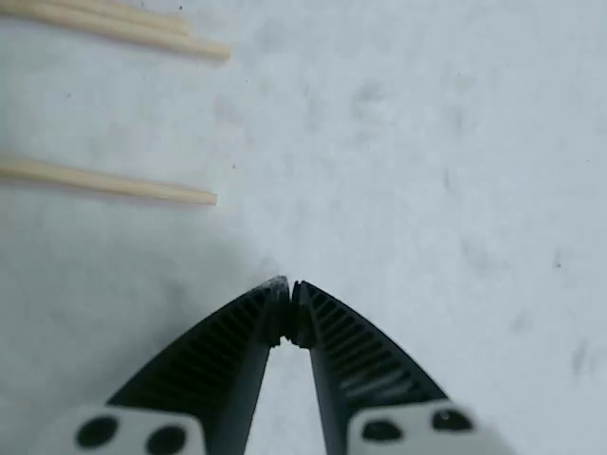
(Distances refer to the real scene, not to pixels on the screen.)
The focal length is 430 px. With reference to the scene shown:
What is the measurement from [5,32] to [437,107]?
154 millimetres

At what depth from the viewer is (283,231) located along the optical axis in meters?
0.149

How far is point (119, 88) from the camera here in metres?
0.138

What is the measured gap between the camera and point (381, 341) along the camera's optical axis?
10.3 cm

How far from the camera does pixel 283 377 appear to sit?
0.472 ft

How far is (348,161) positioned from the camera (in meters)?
0.161

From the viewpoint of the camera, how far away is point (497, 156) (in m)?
0.186

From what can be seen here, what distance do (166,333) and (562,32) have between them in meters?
0.224

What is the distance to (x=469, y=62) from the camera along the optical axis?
0.187m

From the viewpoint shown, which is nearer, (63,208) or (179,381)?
(179,381)

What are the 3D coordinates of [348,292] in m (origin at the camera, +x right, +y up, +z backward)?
(0.013, -0.024, -0.156)

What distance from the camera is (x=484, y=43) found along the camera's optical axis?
19.1 cm

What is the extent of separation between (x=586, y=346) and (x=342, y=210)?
12.9 centimetres

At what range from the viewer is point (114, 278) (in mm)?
131

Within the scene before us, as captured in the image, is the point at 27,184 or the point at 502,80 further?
the point at 502,80

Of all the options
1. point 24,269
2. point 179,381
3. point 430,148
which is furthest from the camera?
point 430,148

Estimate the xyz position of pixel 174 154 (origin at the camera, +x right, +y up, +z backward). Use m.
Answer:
(-0.045, 0.024, -0.141)

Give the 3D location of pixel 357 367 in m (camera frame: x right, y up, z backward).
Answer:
(0.010, -0.031, -0.095)

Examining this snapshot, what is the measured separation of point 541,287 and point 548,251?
1.7cm

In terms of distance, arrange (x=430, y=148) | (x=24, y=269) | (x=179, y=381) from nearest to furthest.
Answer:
(x=179, y=381), (x=24, y=269), (x=430, y=148)

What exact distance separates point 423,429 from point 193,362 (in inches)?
1.95

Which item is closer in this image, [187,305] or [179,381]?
[179,381]

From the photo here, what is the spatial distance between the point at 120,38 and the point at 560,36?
0.197 m
